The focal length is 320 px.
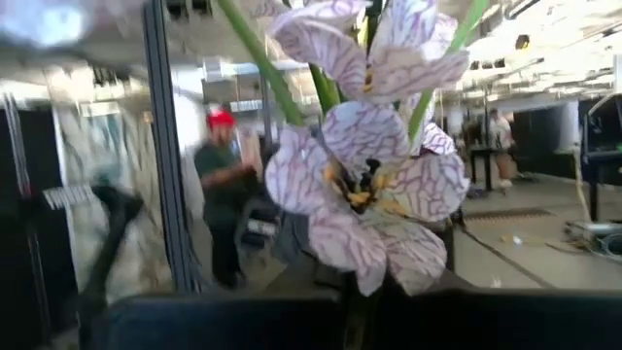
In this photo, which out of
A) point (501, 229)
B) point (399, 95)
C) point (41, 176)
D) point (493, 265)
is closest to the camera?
point (399, 95)

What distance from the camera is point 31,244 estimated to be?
7.488ft

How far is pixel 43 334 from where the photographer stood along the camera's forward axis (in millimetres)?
2338

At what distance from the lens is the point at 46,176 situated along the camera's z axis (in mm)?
2366

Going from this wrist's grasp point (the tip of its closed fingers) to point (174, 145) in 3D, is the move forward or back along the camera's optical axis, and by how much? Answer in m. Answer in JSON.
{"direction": "forward", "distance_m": 0.558}

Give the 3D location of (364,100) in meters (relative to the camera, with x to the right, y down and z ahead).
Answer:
(0.015, -0.020, 0.085)

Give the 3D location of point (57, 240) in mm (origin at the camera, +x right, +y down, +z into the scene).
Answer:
(-2006, 533, 2475)

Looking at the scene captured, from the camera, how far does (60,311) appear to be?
2478 mm

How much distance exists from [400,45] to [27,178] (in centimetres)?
298.7

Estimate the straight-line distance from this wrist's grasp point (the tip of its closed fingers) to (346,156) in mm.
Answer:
32

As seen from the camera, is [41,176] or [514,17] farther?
[514,17]

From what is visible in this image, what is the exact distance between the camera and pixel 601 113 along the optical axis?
299.1 centimetres

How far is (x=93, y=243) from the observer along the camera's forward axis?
2.71 meters

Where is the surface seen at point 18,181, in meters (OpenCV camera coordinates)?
(-2.047, 0.055, 2.191)

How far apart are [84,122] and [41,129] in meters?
0.38

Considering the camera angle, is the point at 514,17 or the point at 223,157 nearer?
the point at 223,157

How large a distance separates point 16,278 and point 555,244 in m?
4.59

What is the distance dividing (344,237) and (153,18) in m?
0.76

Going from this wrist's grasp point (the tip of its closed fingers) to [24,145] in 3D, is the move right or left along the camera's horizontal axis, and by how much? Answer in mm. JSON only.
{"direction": "left", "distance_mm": 2065}

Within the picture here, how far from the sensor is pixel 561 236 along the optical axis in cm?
330.0

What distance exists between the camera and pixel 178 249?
678mm

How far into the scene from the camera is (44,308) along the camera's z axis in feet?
7.72

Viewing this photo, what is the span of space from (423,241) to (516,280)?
3053 millimetres

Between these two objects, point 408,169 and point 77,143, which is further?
point 77,143

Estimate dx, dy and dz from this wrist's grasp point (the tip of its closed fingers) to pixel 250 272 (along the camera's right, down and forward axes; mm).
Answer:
(-612, 974, 3043)

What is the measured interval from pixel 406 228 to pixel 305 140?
36 millimetres

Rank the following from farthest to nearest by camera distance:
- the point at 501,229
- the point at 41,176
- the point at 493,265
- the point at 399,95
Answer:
the point at 501,229, the point at 493,265, the point at 41,176, the point at 399,95
